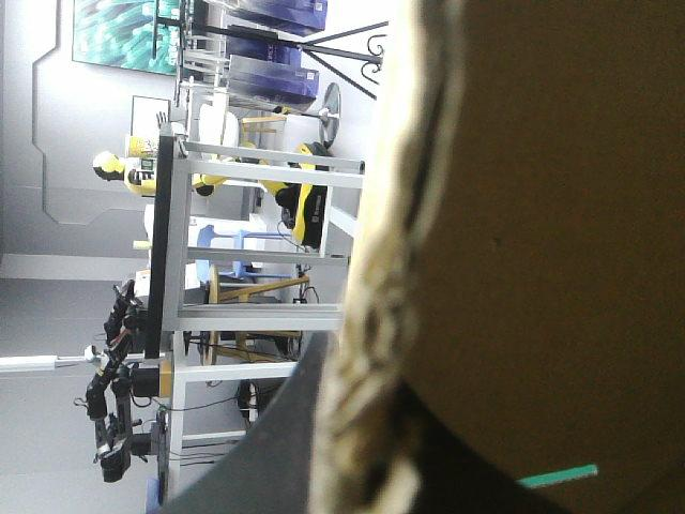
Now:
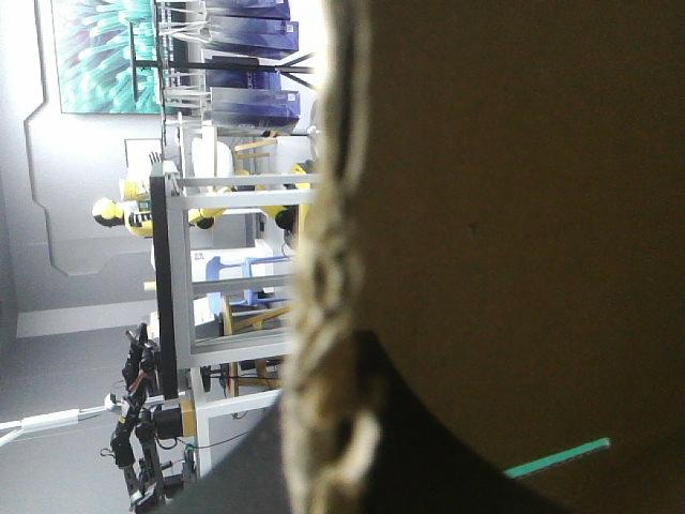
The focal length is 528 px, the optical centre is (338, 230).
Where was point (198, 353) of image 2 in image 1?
[183, 317]
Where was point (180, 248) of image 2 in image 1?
[180, 212]
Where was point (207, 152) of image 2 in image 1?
[215, 120]
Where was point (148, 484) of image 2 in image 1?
[117, 439]
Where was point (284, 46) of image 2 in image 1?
[310, 23]
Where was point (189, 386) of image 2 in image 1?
[171, 348]
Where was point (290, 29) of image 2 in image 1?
[319, 7]
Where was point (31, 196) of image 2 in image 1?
[31, 139]
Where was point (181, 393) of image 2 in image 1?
[162, 354]
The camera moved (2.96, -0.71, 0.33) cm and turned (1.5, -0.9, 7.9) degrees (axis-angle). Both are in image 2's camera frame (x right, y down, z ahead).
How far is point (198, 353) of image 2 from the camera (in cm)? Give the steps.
In image 1: (183, 317)
Lens distortion: small
Without the rotation = (183, 317) rotated by (-1.5, 0.9, -7.9) degrees = (206, 351)
Disparity in x = 206 − 198 = 8 px, too small to triangulate
Estimated depth ≈ 199.3 cm
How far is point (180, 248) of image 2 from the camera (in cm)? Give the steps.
In image 1: (180, 212)
Lens distortion: small
Without the rotation = (180, 212) rotated by (-1.5, 0.9, -7.9) degrees = (189, 247)
Disparity in x = 189 − 180 = 9 px, too small to triangulate
Estimated depth ≈ 185.6 cm
